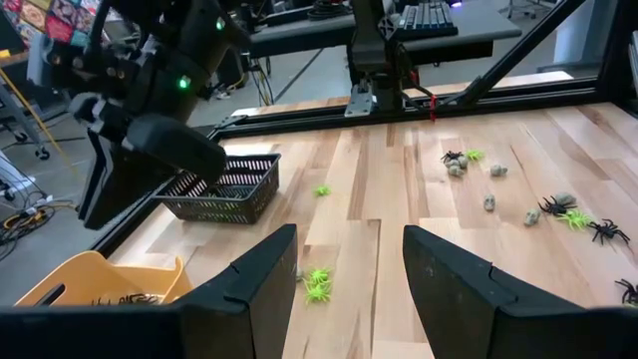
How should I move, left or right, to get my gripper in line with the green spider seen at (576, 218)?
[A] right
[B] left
[A] right
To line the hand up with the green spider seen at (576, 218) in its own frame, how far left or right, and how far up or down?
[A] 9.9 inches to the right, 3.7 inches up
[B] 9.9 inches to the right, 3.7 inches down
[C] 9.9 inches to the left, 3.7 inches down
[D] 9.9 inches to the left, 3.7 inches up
[B] 9.9 inches to the right, 3.7 inches down
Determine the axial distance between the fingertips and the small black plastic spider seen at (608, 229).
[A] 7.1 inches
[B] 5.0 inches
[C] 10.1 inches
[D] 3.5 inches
[A] 7.1 inches
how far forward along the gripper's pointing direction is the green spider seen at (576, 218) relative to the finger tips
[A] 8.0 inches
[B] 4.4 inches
[A] 8.0 inches
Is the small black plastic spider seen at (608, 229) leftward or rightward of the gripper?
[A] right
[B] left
[A] right
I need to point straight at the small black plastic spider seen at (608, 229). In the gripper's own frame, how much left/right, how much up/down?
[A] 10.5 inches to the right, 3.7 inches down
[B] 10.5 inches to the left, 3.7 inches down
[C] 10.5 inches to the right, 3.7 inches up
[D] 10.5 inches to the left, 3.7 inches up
[A] 10.5 inches to the right, 3.7 inches down
